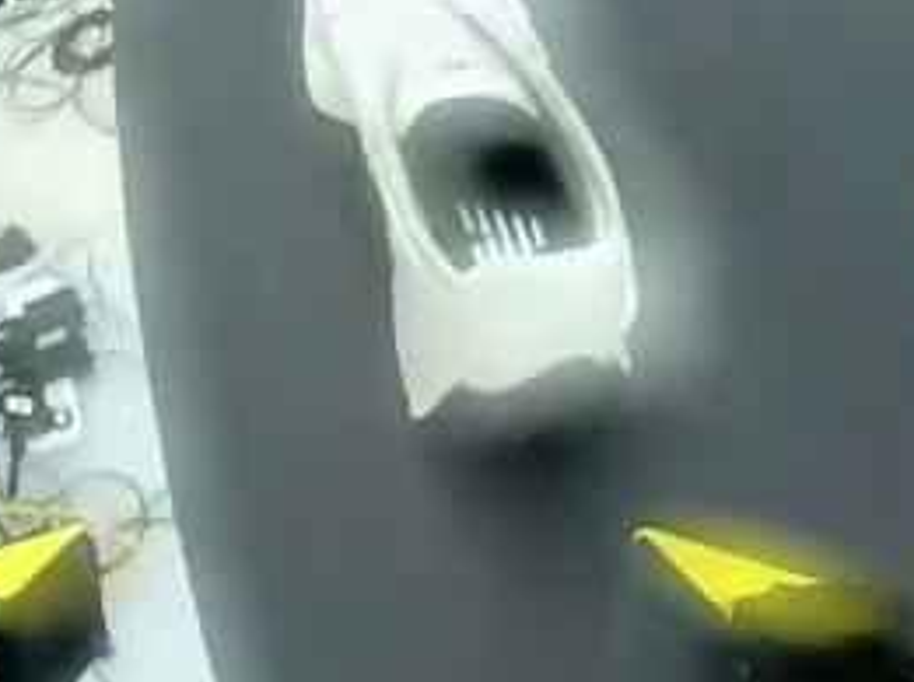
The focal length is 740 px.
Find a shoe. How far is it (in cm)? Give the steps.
Pixel: (492, 180)
Edge pixels: (373, 181), (579, 115)
Size in the image = sqrt((579 - 373)^2 + (181 - 115)^2) = 216 px
Actual size: about 7.6 cm
Depth = focal length * actual size / size in the image = 740 * 7.6 / 216 = 26.0 cm
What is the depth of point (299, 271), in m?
0.34
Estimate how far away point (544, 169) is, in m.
0.27
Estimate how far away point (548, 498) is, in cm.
27.9
